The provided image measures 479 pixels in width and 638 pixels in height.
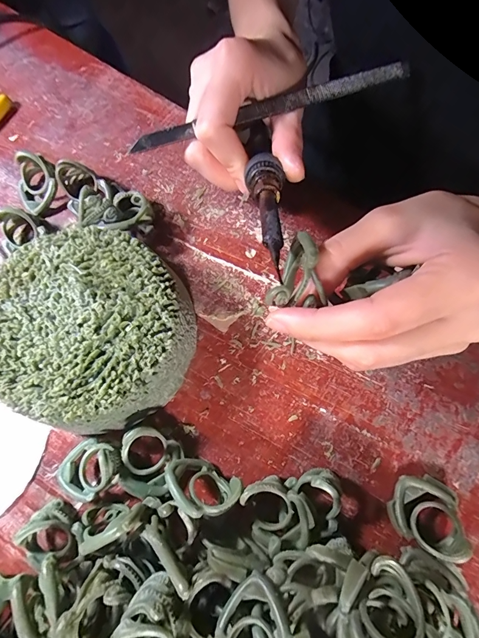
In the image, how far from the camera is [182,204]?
23.7 cm

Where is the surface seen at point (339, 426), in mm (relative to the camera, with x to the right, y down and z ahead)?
(57, 61, 196)

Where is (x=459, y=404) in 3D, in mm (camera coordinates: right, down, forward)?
(128, 50, 199)

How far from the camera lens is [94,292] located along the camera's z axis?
0.561 ft

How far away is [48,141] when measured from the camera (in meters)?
0.250

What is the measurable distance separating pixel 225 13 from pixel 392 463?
5.106ft

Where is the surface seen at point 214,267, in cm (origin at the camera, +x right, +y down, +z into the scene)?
(-1.6, -3.3, 22.4)

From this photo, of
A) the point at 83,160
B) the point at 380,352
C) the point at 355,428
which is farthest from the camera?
the point at 83,160

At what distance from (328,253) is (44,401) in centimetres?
14.4

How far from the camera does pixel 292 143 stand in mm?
185

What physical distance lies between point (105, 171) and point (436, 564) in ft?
1.008

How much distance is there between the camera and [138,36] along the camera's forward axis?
59.56 inches

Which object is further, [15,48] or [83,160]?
[15,48]

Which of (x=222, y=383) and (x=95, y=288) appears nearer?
(x=95, y=288)

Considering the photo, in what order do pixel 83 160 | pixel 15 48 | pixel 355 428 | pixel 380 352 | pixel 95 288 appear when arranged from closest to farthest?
pixel 380 352 < pixel 95 288 < pixel 355 428 < pixel 83 160 < pixel 15 48

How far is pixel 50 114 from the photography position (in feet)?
0.848

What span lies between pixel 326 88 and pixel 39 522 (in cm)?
27.2

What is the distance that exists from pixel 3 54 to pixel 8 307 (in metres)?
0.242

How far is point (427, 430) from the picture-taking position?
0.195 meters

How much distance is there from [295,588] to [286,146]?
21.0cm

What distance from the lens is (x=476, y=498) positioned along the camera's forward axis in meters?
0.186

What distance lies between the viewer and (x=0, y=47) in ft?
0.905

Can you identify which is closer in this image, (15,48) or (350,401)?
(350,401)
